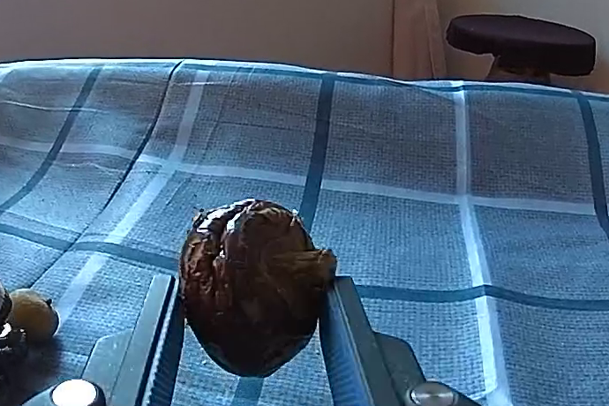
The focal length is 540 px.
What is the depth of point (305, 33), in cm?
196.8
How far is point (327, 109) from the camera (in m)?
0.402
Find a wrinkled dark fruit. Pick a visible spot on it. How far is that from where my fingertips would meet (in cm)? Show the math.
Where the fingertips would meet: at (251, 300), depth ≈ 12.9 cm
Wrinkled dark fruit: at (252, 282), depth ≈ 10.7 cm
Forward = object depth − fingertip depth = 10.7 − 12.9 = -2.2 cm
Right of the fingertips ≈ 0.0 cm
Down from the fingertips ≈ -1.0 cm
Distance = √(forward² + right² + down²) = √((-2.2)² + 0.0² + (-1.0)²) = 2.4 cm
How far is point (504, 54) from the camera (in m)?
1.791
